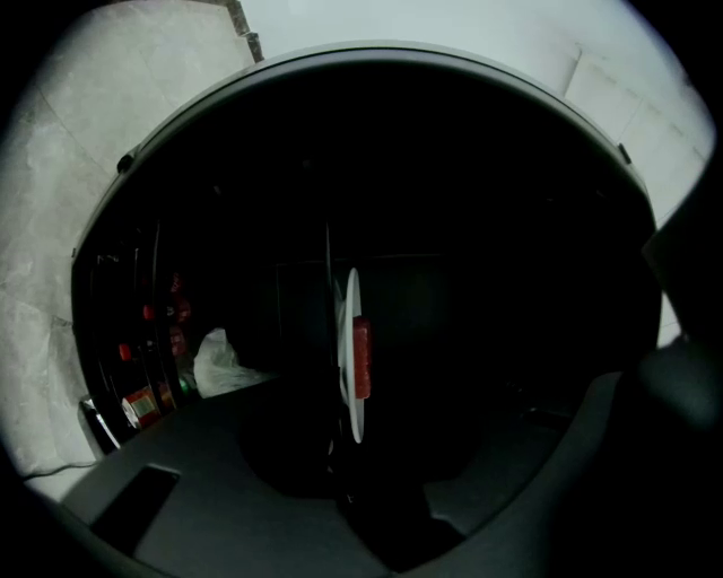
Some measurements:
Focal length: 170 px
Tell me the distance between the camera and the white bag. No need to be exact.
241 millimeters

